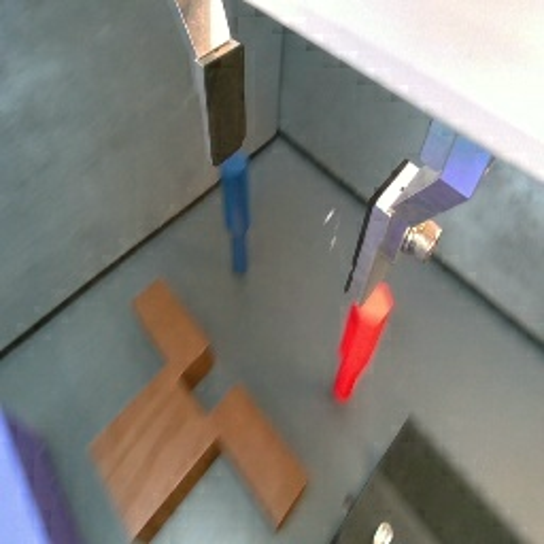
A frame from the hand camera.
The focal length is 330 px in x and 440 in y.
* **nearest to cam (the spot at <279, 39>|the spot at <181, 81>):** The spot at <181, 81>.
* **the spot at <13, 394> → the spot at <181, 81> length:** 11.0 inches.
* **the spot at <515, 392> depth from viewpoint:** 11.1 inches.
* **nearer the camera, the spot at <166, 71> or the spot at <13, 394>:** The spot at <13, 394>.
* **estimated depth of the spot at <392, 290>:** 13.0 inches.
